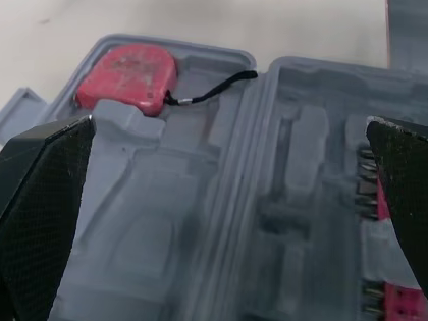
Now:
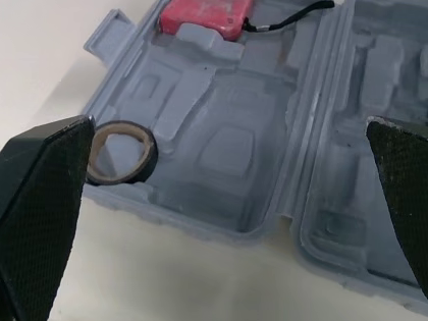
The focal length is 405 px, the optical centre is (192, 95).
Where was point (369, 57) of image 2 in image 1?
[293, 131]
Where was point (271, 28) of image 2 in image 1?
[194, 100]
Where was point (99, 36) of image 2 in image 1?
[3, 119]
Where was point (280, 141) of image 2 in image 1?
[201, 232]
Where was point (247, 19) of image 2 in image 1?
[168, 92]
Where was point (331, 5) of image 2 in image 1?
[254, 76]
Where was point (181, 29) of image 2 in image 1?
[98, 105]
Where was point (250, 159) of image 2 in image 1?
[167, 256]
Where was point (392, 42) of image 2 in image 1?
[317, 112]
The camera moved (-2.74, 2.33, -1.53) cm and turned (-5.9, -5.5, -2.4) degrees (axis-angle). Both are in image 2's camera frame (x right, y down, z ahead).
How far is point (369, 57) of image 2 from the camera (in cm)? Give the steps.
Match in image 1: (293, 131)
Lens distortion: small
Without the rotation = (293, 131) rotated by (5.9, 5.5, 2.4) degrees = (334, 95)
Parallax in y = 95 - 57 = 38 px
Pixels from centre = 95 - 95 = 0 px
Depth = (focal length * move down - pixels from centre * move ahead) / parallax = (405 * 2.33 - 0 * (-1.53)) / 38 = (943.65 - 0) / 38 = 943.65 / 38 = 24.8 cm
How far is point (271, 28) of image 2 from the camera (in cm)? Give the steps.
Match in image 1: (194, 100)
Lens distortion: small
Without the rotation = (194, 100) rotated by (5.9, 5.5, 2.4) degrees = (234, 59)
Parallax in x = 234 - 271 = -37 px
Pixels from centre = 234 - 192 = 42 px
Depth = (focal length * move right - pixels from centre * move ahead) / parallax = (405 * (-2.74) - 42 * (-1.53)) / (-37) = (-1109.7 - (-64.26)) / (-37) = -1045.44 / (-37) = 28.3 cm
